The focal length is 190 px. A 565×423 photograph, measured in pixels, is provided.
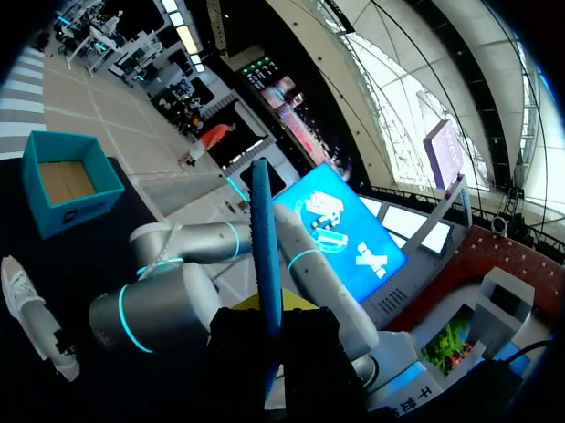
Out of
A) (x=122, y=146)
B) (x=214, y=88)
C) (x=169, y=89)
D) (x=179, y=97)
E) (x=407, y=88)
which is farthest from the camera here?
(x=214, y=88)

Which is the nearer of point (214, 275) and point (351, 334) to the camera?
point (351, 334)

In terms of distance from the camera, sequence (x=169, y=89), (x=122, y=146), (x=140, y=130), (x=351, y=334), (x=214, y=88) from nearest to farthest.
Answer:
(x=351, y=334), (x=122, y=146), (x=140, y=130), (x=169, y=89), (x=214, y=88)

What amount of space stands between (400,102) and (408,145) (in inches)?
54.38

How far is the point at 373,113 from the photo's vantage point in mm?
5128

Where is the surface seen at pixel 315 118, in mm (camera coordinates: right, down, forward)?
(1263, -3561, 6683)

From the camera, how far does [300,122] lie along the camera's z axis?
6.626m

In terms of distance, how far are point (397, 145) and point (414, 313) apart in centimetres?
489.9

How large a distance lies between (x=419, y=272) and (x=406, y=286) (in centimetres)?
27.9

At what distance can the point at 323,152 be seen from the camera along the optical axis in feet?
22.747

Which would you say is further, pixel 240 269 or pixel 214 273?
pixel 240 269

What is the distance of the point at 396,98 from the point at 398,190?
9.619 feet

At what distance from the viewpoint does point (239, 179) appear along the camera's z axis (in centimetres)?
760.0

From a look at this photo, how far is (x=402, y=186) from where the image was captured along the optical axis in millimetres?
5072

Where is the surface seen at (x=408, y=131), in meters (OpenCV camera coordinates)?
(3.791, -2.409, 4.544)

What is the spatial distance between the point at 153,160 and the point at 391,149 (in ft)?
20.585

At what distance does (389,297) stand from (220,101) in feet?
26.170

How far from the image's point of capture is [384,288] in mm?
2401

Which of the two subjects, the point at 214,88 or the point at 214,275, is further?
the point at 214,88

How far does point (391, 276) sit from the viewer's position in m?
1.228

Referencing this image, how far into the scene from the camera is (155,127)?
3962 mm

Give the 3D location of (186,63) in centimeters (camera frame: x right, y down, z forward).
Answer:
(-339.8, -538.7, 477.9)

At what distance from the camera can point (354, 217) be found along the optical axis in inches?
54.60
